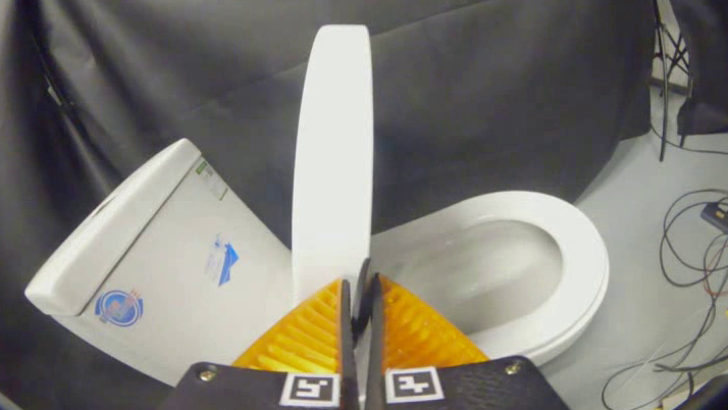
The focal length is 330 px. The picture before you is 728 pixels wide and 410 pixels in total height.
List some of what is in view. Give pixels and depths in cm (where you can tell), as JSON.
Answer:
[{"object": "seat", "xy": [572, 266], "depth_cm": 36.1}, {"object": "tank", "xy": [160, 256], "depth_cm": 31.2}, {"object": "toilet lid", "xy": [333, 154]}]

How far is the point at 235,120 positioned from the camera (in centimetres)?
67.8

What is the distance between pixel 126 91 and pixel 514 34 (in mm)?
864

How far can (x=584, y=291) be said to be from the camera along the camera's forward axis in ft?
1.07

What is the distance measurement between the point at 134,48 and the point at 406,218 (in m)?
0.83

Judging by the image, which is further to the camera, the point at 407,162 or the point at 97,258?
the point at 407,162

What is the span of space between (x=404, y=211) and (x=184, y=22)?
74.1 centimetres

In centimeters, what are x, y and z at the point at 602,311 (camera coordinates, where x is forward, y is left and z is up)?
(62.0, -56.8, -32.4)

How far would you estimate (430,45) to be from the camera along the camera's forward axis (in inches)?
23.19

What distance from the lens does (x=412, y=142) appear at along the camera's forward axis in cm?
73.1

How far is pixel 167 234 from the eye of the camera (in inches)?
13.28

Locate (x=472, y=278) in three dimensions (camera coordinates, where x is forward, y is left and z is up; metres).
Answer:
(0.517, -0.176, -0.143)

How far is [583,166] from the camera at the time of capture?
0.81 m

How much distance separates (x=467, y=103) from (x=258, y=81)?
0.45m

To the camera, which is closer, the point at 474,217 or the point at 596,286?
the point at 596,286

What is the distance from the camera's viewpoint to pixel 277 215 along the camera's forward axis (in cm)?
85.0

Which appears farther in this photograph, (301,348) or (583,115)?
(583,115)

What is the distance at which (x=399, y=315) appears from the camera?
0.379 feet
